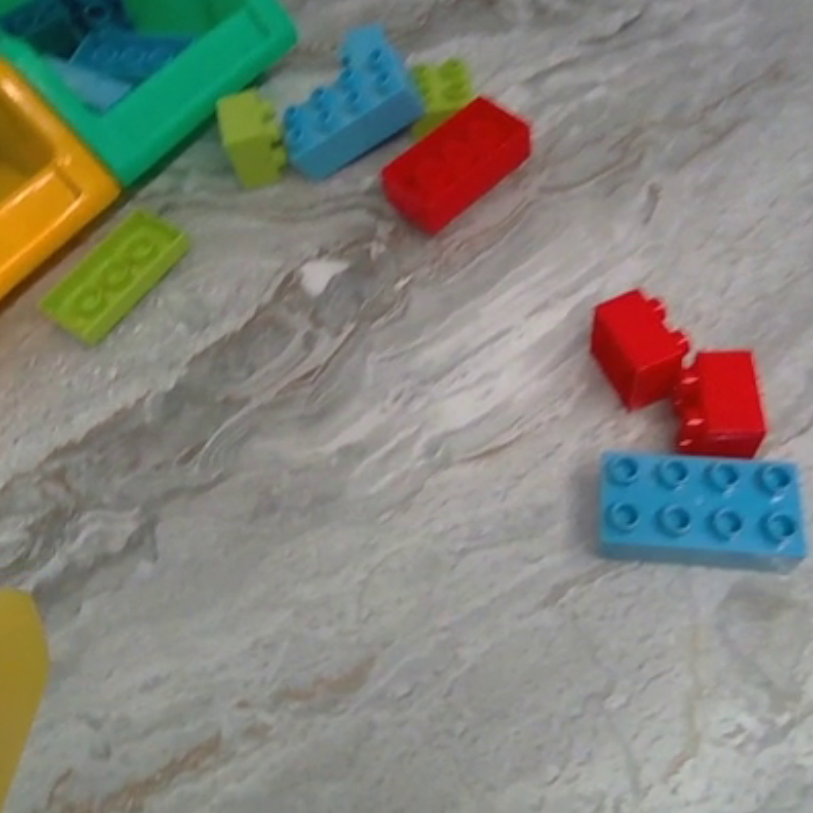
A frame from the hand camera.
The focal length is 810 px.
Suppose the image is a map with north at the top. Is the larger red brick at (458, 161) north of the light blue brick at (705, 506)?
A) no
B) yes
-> B
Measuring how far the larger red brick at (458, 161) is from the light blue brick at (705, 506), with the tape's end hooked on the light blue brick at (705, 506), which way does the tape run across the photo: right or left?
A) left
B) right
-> A
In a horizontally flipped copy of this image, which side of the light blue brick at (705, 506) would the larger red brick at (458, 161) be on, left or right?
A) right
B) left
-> A
